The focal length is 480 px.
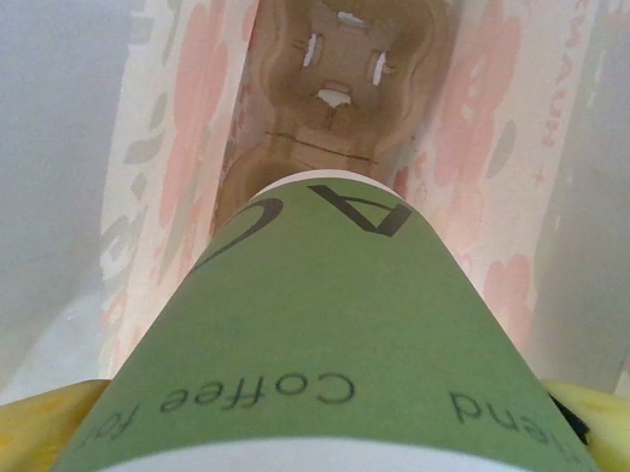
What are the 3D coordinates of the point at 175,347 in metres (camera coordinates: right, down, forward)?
(-0.020, 0.016, 0.067)

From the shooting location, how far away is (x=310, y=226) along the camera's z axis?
0.303 feet

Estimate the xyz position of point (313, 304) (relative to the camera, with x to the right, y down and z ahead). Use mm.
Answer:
(0, 10, 70)

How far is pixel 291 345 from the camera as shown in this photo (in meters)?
0.062

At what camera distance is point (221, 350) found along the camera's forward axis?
0.207 ft

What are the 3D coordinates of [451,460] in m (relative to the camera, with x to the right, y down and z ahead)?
(0.014, 0.023, 0.048)

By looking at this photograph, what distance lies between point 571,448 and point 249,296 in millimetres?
47

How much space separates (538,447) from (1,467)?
67mm

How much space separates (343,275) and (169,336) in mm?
28

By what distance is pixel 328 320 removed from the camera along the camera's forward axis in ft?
0.219

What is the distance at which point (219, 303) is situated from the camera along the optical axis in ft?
0.245

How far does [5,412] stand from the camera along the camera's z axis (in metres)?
0.077

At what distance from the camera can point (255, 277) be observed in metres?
0.079

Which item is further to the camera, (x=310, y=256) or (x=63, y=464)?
(x=310, y=256)

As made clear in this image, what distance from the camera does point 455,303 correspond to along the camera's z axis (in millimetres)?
79

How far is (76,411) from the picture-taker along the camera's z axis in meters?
0.078

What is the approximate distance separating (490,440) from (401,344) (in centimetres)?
1.6

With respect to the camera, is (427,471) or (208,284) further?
(208,284)

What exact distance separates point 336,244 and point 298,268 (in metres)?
0.010

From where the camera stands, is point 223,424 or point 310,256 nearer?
point 223,424

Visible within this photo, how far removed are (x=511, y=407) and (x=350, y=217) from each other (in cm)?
4.8
